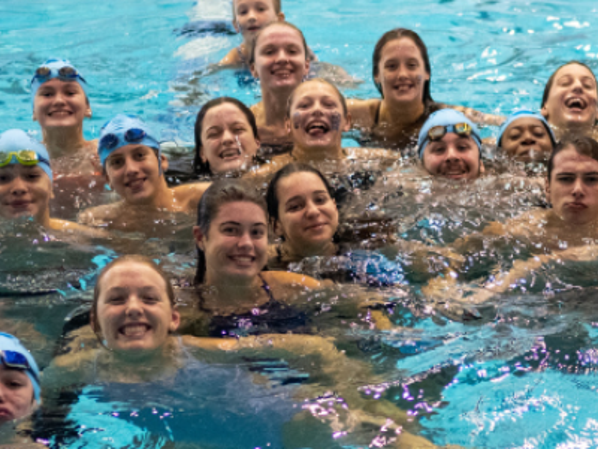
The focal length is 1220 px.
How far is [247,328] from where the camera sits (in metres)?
5.11

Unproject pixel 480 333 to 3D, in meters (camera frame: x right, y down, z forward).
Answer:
(0.79, 0.47, 5.31)

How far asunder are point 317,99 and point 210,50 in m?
4.77

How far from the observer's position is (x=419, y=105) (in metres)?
7.82

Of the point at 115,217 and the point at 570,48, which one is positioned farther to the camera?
the point at 570,48

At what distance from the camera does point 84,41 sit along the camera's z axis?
480 inches

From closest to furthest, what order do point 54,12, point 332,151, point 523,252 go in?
point 523,252 < point 332,151 < point 54,12

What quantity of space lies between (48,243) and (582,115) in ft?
10.8

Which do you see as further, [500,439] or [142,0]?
[142,0]

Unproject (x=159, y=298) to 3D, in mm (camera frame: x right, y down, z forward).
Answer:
(-529, 280, 4624)

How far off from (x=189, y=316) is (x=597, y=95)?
138 inches

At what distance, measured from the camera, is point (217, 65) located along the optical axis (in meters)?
10.5

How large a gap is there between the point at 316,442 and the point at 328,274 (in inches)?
49.9

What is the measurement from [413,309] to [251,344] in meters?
0.89

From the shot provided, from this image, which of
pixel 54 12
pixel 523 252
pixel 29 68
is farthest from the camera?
pixel 54 12

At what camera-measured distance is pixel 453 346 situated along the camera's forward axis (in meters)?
5.23

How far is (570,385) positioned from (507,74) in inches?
246

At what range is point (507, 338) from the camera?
5.25 meters

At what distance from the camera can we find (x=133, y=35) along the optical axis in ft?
40.4

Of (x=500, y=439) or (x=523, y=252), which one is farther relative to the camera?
(x=523, y=252)

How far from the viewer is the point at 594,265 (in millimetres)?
5763

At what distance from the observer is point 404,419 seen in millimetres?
4739

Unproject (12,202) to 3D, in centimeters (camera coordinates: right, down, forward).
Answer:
(-146, -11, 621)
